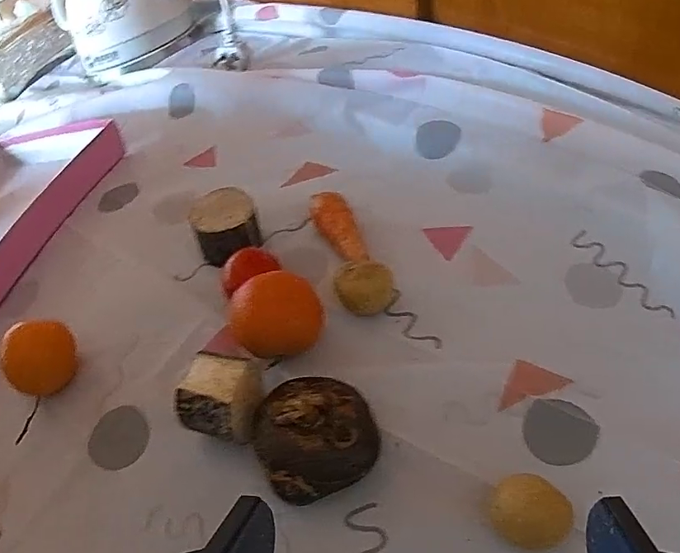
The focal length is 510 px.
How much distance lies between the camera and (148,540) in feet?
0.557

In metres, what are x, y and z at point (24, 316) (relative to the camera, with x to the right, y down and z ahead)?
(-0.195, 0.015, 0.268)

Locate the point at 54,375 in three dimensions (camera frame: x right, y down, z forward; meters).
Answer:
(-0.138, 0.040, 0.212)

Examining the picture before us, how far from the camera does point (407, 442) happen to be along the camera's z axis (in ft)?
0.616

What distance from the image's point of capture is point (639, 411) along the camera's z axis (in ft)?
0.588

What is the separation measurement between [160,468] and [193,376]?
0.143ft

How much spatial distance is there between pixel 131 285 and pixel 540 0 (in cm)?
36.3

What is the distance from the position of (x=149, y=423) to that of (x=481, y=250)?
18.2 centimetres

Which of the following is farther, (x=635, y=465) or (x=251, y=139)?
(x=251, y=139)

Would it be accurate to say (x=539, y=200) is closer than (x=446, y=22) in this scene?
Yes

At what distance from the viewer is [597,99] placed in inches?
12.45

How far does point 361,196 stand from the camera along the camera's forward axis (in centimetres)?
29.8

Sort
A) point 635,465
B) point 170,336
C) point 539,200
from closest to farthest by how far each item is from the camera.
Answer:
point 635,465 → point 170,336 → point 539,200

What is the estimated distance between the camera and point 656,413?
0.581 ft

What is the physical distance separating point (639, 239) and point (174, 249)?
260 mm

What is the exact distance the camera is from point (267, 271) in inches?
9.33

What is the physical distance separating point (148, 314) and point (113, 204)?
0.388 ft

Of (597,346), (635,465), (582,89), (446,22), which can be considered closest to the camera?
(635,465)

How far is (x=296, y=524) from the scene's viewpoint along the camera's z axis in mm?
170

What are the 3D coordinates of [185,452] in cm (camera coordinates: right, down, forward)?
(-6.7, 7.0, 19.6)

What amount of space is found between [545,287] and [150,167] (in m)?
0.282

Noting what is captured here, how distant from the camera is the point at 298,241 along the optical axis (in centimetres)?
27.7

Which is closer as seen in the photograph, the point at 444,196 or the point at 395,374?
the point at 395,374
